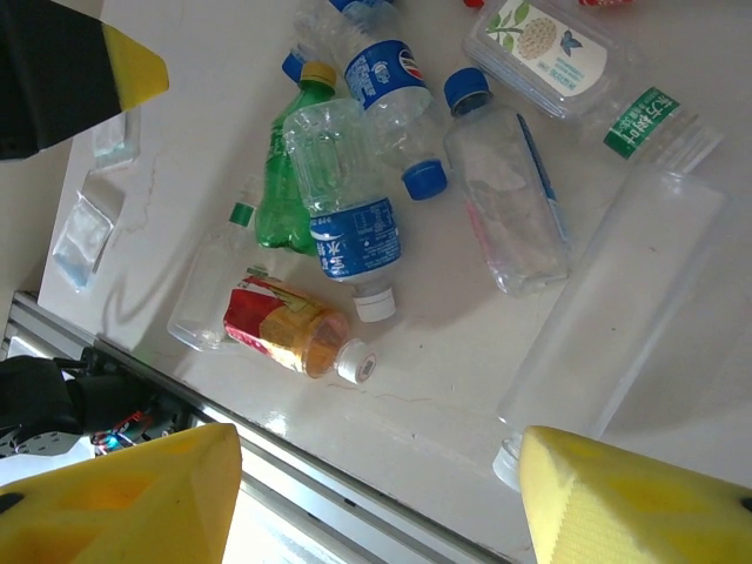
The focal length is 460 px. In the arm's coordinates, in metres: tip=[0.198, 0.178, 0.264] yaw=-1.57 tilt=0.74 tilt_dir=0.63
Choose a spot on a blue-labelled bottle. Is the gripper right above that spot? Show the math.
Blue-labelled bottle: pixel (327, 135)
Spot straight below the gripper: (539, 374)
Gap right in the image ≈ -0.129 m
Gap up in the image ≈ 0.158 m
Image right, in the arm's axes = (cos(yaw), sin(yaw)) = (cos(-1.57), sin(-1.57)) = (0.001, -1.000)
Image up, in the arm's axes = (-sin(yaw), cos(yaw)) = (1.000, 0.001)
Move = gap right * image right + gap up * image up = -0.129 * (0.001, -1.000) + 0.158 * (1.000, 0.001) = (0.158, 0.129) m
Target = tip + move = (0.198, 0.178) + (0.158, 0.129) = (0.356, 0.307) m
Length of the move = sqrt(0.158^2 + 0.129^2) = 0.204 m
Lined up (within 0.02 m)? 0.204 >= 0.02, so no
